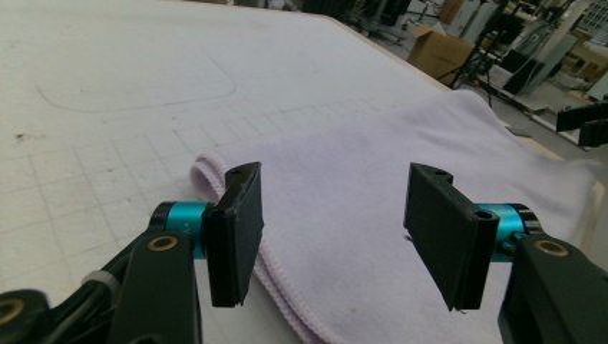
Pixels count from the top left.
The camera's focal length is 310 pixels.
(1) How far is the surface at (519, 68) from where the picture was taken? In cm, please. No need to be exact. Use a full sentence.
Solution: The surface at (519, 68) appears at a camera distance of 288 centimetres.
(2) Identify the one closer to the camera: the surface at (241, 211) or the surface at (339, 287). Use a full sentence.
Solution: Between the surface at (241, 211) and the surface at (339, 287), the one closer to the camera is the surface at (241, 211).
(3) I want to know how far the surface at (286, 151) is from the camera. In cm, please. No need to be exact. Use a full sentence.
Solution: Measured from the camera, the surface at (286, 151) is 22 centimetres away.
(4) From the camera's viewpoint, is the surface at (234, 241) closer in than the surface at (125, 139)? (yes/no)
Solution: yes
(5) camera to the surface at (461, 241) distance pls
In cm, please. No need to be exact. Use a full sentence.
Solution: The photo places the surface at (461, 241) at a depth of 7 centimetres.
